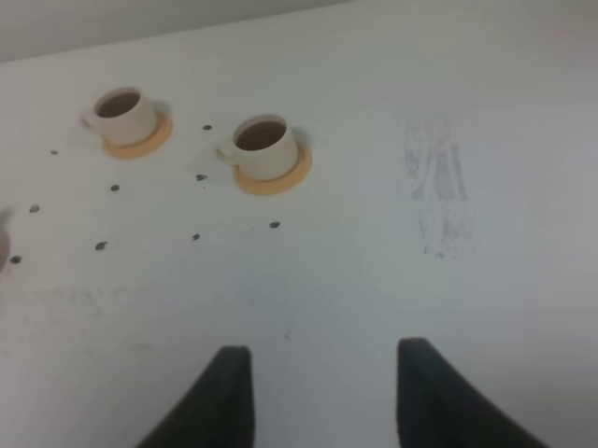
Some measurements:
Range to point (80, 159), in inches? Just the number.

23.4

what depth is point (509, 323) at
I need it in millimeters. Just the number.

376

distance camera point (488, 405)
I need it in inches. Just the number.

3.4

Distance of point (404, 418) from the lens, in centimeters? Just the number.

11.2

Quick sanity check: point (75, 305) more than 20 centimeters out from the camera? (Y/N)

Y

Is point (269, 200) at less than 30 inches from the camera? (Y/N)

Y

